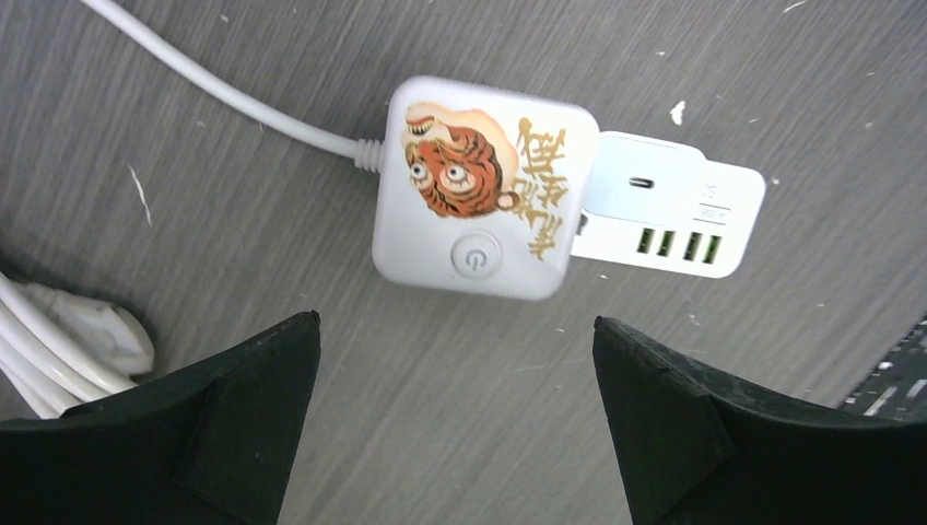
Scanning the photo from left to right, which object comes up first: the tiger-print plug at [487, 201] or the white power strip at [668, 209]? the tiger-print plug
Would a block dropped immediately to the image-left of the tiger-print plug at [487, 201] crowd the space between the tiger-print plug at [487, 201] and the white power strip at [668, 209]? no
